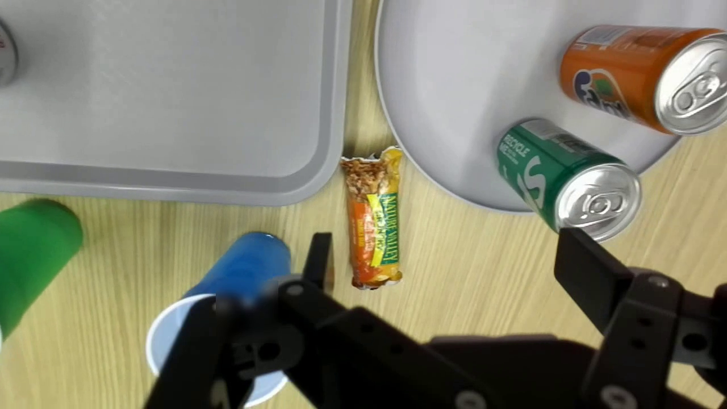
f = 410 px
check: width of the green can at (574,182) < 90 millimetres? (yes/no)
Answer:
Yes.
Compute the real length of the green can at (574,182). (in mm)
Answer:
108 millimetres.
